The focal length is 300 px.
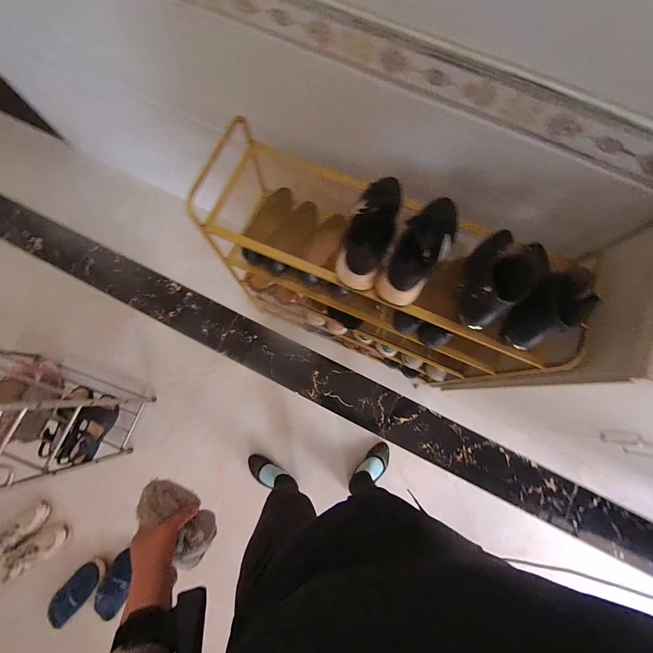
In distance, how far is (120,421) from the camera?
3.709ft

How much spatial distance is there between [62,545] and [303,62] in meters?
1.657

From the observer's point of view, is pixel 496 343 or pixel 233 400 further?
pixel 233 400

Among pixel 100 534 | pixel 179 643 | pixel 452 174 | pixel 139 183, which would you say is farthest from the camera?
pixel 139 183

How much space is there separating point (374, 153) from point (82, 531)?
1567 millimetres

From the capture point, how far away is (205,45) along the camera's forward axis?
2.198 ft

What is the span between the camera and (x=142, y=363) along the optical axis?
47.34 inches

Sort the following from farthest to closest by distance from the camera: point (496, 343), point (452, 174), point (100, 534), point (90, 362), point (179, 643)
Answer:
point (90, 362) → point (100, 534) → point (452, 174) → point (496, 343) → point (179, 643)

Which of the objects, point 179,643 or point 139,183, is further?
point 139,183

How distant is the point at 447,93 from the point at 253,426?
3.818ft

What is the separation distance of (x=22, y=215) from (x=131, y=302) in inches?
24.14

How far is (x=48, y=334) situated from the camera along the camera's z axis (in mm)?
1196

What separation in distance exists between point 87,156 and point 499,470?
2.297 m

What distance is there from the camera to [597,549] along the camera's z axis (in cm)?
112.0

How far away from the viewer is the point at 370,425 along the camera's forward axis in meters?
1.191

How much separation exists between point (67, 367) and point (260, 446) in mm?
828

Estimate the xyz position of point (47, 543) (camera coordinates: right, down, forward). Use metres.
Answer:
(-0.955, 0.744, 1.023)

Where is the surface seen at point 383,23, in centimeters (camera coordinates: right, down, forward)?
(8.8, -47.0, 46.4)

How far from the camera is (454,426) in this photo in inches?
46.77

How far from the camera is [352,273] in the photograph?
1.972 ft

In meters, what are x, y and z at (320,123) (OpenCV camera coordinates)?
(-0.015, -0.526, 0.775)

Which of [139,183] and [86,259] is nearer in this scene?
[86,259]

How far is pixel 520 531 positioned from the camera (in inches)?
45.13
